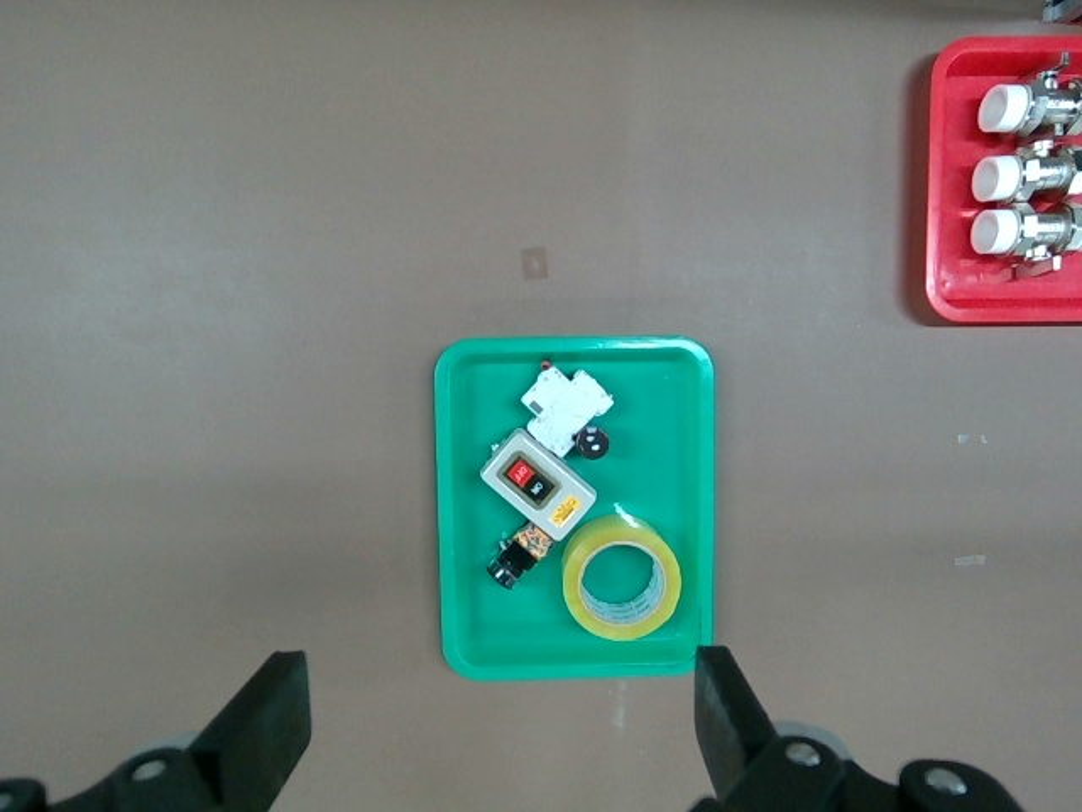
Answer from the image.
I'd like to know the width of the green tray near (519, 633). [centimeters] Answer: The green tray near (519, 633): about 26.2 cm.
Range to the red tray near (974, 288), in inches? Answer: Close to 25.5 in.
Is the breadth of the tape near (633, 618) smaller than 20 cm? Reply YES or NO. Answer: YES
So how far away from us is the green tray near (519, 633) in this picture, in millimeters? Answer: Depth: 663 mm.
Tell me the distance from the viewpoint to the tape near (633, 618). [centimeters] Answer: Estimated at 62.5 cm.
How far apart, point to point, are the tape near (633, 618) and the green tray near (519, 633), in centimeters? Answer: My estimate is 11.9 cm.
